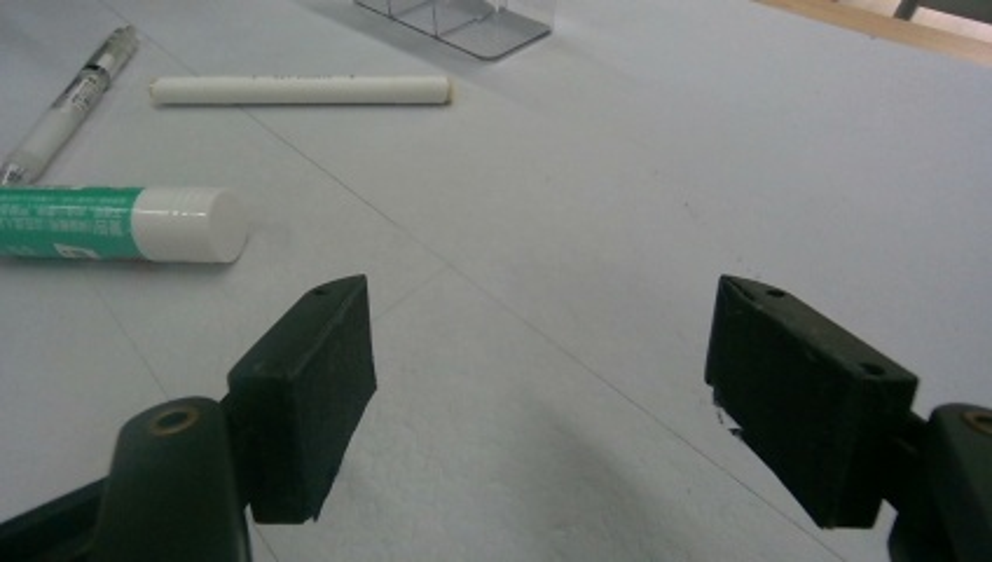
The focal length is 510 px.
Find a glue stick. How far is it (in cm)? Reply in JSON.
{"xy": [78, 223], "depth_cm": 16.1}
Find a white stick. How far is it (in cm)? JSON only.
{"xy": [228, 90], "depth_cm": 24.3}
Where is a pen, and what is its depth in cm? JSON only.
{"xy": [59, 122], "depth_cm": 22.7}
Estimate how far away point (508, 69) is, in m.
0.27
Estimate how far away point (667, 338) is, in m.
0.16
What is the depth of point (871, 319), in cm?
16.5
